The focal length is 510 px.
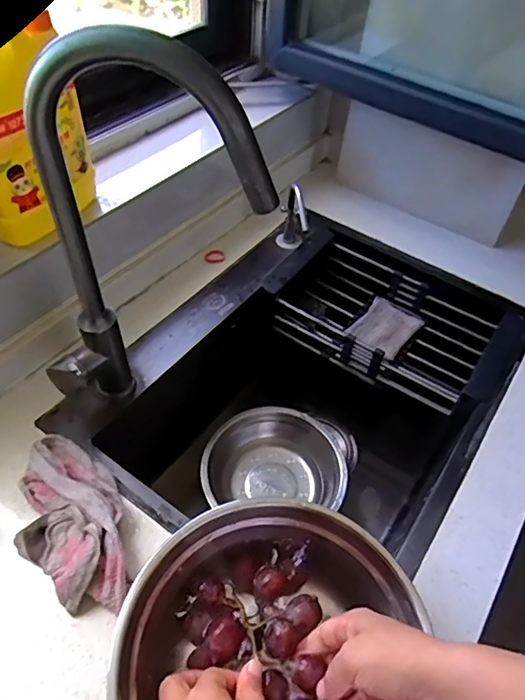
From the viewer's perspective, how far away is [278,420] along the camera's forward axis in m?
0.817

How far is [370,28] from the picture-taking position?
1.280m

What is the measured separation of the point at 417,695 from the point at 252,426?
0.496m

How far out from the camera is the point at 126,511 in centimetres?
54.0

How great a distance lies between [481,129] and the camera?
0.744m

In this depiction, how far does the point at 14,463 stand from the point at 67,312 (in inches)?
7.69

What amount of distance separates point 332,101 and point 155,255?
0.516 m

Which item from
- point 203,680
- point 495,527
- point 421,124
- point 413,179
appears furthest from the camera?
point 413,179

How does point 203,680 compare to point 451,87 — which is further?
point 451,87

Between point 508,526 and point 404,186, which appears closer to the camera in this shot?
point 508,526

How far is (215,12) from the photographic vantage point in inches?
35.54

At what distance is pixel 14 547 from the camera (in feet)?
1.692

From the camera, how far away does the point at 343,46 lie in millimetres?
862

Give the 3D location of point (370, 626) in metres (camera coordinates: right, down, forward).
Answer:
(0.084, 0.215, 0.389)

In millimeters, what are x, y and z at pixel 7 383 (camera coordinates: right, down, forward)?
(-319, 42, 637)

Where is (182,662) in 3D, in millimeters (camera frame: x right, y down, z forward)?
(-69, 271, 435)

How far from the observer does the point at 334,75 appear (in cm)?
83.6

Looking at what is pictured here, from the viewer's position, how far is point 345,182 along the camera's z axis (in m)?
1.014

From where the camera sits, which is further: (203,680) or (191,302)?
(191,302)

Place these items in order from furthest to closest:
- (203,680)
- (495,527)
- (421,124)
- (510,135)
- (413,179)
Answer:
(413,179) > (421,124) > (510,135) > (495,527) > (203,680)

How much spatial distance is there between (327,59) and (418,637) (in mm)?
828

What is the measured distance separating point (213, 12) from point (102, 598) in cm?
93.7

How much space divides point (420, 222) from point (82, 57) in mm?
752
